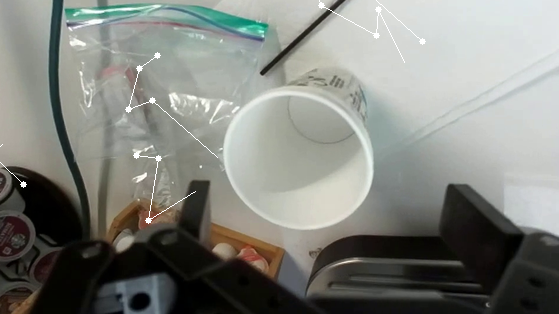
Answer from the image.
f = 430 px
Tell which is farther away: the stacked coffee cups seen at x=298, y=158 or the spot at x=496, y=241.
stacked coffee cups seen at x=298, y=158

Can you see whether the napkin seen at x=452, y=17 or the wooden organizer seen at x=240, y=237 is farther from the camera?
wooden organizer

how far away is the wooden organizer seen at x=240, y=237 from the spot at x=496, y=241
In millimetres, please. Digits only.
330

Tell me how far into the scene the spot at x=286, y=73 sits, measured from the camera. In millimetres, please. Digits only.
359

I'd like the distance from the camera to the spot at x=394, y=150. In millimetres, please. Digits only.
365

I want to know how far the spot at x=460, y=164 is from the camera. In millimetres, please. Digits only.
356

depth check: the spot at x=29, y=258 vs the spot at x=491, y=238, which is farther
spot at x=29, y=258

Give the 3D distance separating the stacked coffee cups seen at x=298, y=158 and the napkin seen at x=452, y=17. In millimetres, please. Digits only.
149

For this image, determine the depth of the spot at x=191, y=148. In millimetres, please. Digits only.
417

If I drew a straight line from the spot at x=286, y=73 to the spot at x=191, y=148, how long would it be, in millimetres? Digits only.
125

